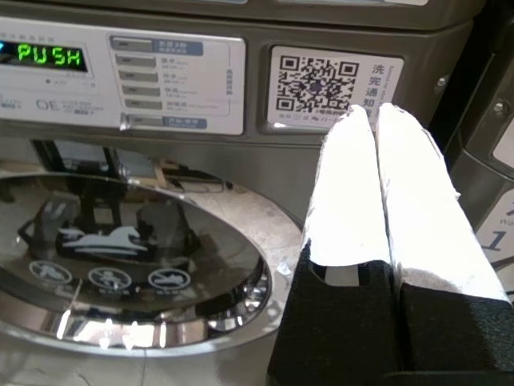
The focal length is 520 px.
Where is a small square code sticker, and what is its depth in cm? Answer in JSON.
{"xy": [318, 85], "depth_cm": 40.8}
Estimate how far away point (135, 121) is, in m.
0.423
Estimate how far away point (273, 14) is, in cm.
35.0
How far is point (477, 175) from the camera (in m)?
0.493
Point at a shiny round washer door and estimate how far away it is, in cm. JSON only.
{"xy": [88, 246], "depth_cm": 61.7}
